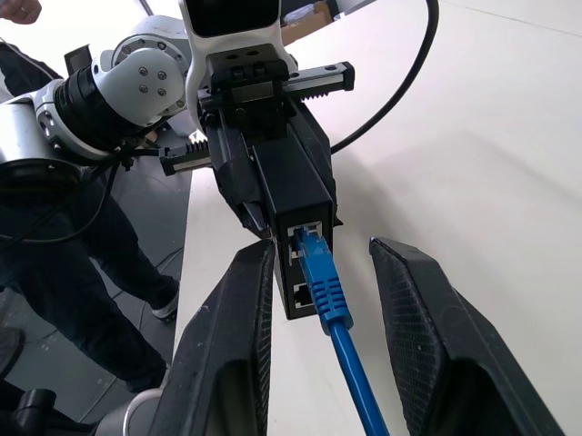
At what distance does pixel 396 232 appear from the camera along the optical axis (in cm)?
23.6

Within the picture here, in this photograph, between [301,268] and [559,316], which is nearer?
[301,268]

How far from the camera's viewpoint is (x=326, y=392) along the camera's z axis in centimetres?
17.6

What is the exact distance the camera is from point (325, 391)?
17.7 centimetres

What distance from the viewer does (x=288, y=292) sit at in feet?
0.427

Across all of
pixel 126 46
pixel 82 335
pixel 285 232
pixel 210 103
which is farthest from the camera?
pixel 82 335

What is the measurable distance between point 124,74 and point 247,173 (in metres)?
0.149

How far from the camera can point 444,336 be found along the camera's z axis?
0.061 metres

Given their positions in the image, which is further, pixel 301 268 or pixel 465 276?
pixel 465 276

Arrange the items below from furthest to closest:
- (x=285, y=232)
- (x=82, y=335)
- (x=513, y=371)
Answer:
(x=82, y=335), (x=285, y=232), (x=513, y=371)

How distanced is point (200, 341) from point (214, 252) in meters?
0.237

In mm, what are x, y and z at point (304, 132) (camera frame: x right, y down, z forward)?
(7, -34, 142)

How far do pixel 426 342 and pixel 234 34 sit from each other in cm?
14.1

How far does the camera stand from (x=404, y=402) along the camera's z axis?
7.6 centimetres

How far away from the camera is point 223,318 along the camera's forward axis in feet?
0.212

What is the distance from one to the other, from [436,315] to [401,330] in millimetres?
14

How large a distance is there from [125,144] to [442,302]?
10.40 inches

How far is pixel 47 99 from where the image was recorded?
0.241 metres

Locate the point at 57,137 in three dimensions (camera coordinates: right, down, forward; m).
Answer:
(-0.161, -0.057, 0.250)

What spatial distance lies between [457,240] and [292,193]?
0.142 metres

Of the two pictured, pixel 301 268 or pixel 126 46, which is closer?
pixel 301 268

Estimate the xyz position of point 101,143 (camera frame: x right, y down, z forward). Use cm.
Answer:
(-13.4, -5.4, 25.8)

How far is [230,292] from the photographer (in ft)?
0.230
